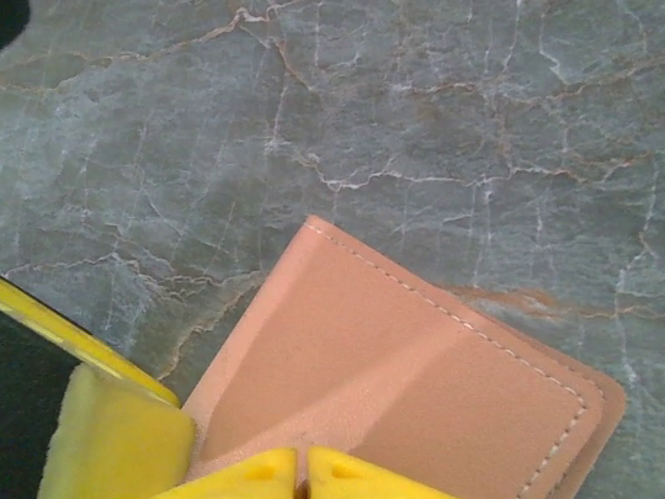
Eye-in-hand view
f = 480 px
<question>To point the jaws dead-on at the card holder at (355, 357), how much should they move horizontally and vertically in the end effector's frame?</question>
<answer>right by 10 millimeters, then up by 16 millimeters</answer>
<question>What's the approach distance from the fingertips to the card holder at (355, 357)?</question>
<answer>16 millimeters</answer>
